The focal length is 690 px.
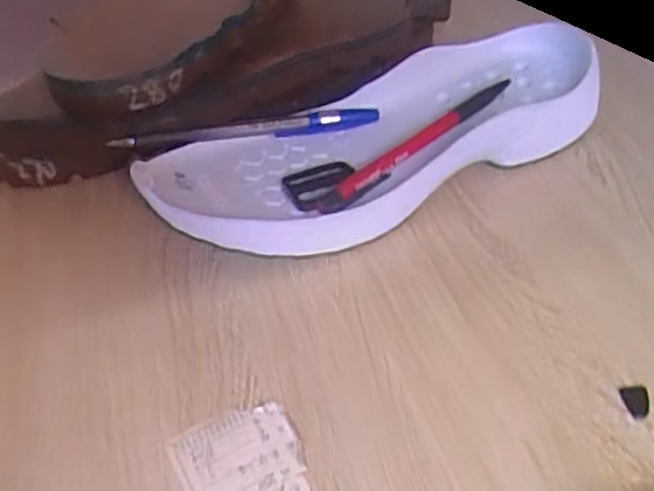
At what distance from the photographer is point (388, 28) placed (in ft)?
1.370

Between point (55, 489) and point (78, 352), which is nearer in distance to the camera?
point (55, 489)

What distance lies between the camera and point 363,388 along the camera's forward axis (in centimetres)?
29.8

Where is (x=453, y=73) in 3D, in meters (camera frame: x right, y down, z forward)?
(0.075, -0.102, 0.410)

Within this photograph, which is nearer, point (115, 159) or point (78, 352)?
point (78, 352)

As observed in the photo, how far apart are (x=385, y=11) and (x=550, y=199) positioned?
151 millimetres

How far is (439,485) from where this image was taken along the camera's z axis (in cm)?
25.8

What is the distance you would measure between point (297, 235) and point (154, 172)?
0.078 meters

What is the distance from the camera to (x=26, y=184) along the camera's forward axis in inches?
16.15

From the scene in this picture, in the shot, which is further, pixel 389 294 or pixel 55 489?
pixel 389 294

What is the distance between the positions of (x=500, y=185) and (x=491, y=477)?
173 millimetres

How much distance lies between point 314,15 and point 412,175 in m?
0.158

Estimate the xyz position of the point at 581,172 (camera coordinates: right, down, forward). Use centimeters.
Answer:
(14.2, -4.1, 38.7)

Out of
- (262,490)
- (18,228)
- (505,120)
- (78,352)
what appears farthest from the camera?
(18,228)

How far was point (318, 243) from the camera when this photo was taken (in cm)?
33.9

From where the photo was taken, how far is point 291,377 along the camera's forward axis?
30.2 cm

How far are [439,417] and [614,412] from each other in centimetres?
6.9

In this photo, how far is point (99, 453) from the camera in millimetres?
281

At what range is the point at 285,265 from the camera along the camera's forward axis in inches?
13.43

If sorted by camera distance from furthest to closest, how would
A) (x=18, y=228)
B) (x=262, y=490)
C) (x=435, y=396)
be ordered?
(x=18, y=228), (x=435, y=396), (x=262, y=490)

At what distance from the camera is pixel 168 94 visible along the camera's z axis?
0.373 metres

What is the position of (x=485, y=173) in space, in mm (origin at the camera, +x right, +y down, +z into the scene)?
(88, -40, 384)
